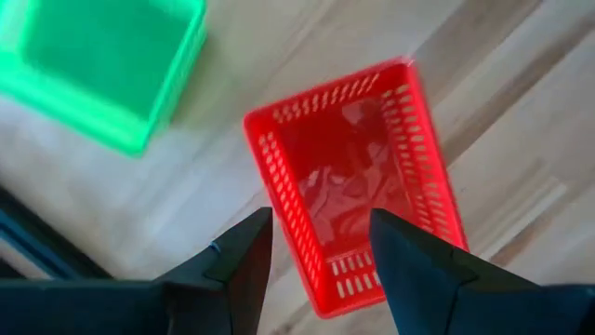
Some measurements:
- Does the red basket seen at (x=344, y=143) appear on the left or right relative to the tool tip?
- Right
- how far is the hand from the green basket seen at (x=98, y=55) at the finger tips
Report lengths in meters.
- 0.242 meters
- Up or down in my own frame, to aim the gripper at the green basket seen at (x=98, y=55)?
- Up
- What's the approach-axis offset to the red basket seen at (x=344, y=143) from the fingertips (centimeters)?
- 14.1 centimeters
